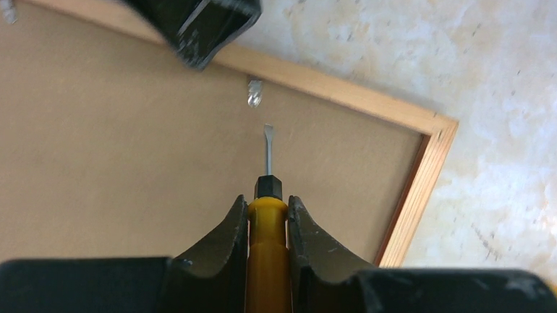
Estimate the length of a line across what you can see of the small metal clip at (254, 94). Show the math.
Actual size: about 2.0 cm
Opposite edges: (254, 108), (255, 78)
Apparent size = sqrt((255 - 254)^2 + (108 - 78)^2) = 30 px
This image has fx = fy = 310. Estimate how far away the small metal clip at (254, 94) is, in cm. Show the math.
Distance = focal length * actual size / apparent size = 310 * 2.0 / 30 = 20.7 cm
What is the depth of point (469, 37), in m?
0.206
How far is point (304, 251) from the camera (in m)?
0.086
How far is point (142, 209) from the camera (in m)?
0.223
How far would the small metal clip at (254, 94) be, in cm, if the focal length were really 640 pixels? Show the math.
Distance = focal length * actual size / apparent size = 640 * 2.0 / 30 = 42.7 cm
